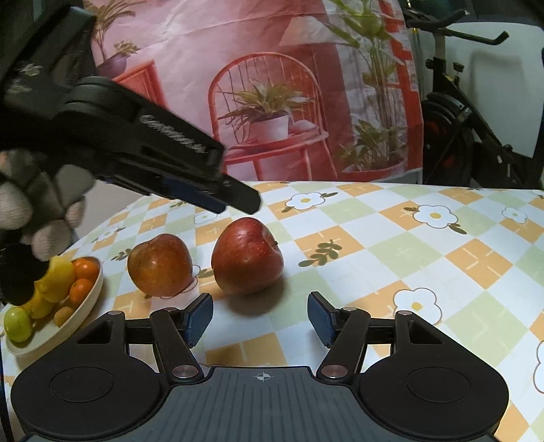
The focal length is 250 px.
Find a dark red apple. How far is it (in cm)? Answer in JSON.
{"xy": [247, 256], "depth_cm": 18.9}
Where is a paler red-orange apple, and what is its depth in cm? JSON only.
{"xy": [160, 264], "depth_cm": 21.6}
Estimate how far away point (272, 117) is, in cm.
83.0
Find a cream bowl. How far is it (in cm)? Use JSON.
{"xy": [87, 306], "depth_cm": 22.6}
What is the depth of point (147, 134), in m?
0.097
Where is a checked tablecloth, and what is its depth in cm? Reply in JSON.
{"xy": [425, 258], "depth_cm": 19.5}
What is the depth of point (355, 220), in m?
0.281
